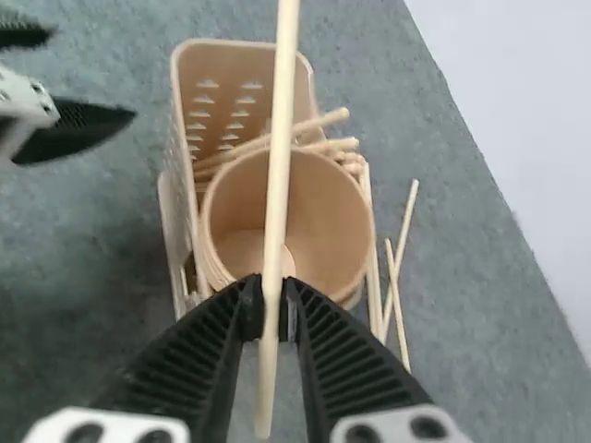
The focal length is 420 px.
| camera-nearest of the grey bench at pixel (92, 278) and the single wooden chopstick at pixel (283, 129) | The single wooden chopstick |
